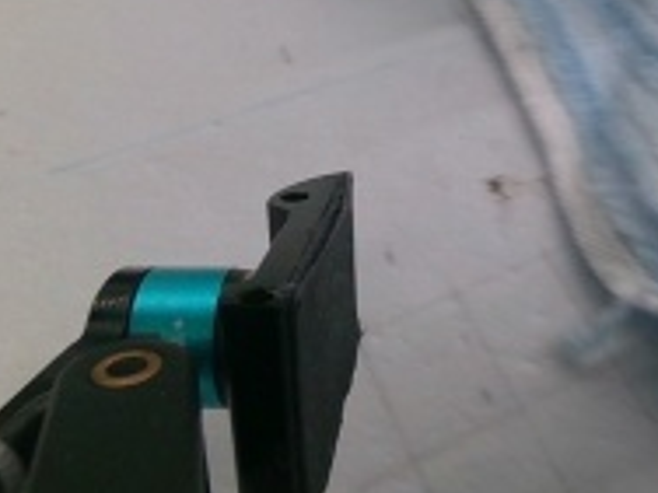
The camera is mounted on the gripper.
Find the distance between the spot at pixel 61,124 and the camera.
16.1 cm
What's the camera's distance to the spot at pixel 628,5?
17.4 cm
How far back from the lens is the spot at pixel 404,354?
13.2 cm
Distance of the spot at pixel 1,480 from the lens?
6.9 cm
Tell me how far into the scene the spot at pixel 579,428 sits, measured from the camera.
12.3 cm
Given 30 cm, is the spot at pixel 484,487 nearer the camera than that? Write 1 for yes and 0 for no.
1
